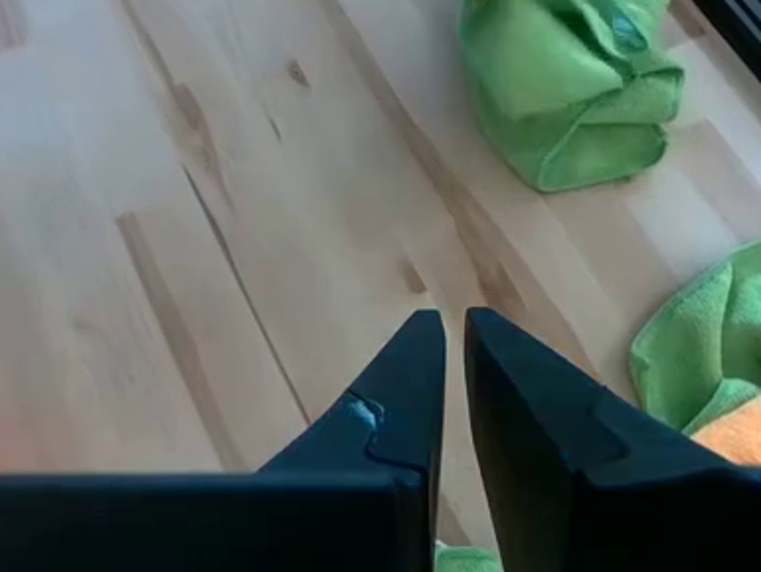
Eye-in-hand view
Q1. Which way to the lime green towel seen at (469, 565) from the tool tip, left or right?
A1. right

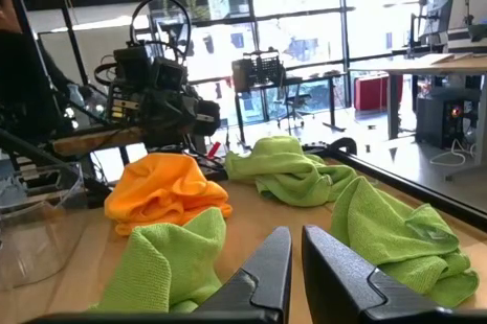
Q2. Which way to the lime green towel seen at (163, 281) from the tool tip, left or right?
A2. left

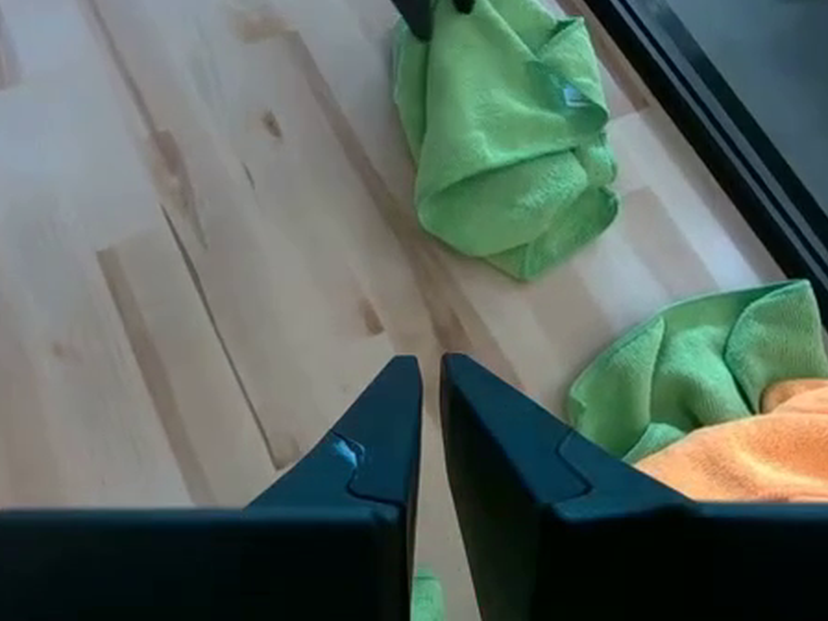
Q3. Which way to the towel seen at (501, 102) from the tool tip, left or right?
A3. right

